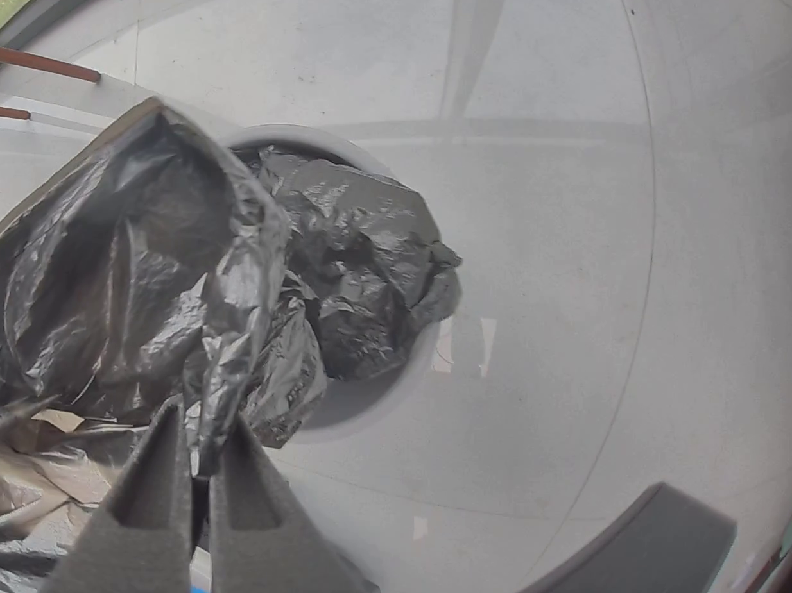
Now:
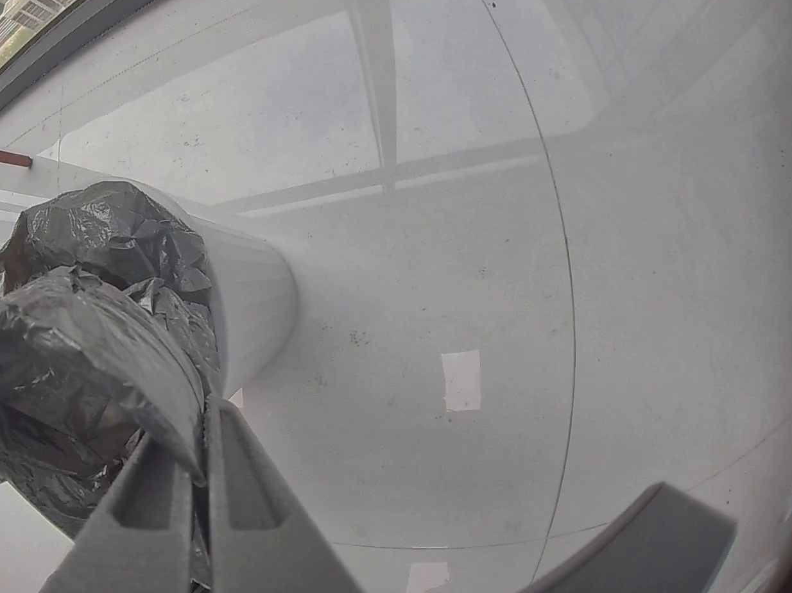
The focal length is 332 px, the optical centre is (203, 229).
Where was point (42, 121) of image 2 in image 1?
[114, 33]
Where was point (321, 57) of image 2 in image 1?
[460, 14]
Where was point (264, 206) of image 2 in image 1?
[383, 161]
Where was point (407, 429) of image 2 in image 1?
[478, 396]
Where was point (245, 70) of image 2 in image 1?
[374, 9]
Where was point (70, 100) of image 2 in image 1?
[150, 13]
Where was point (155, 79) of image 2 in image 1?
[262, 0]
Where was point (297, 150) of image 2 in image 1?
[426, 108]
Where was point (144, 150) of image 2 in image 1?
[245, 78]
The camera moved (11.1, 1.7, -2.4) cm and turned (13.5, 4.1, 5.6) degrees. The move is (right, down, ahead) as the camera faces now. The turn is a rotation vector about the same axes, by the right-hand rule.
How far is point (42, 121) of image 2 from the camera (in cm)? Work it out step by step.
Same point in image 1: (114, 33)
Lens distortion: too large to triangulate
Depth by eye ≈ 73.4 cm
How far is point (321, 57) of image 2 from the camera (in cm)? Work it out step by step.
Same point in image 1: (460, 14)
Lens distortion: too large to triangulate
Depth by eye ≈ 39.8 cm
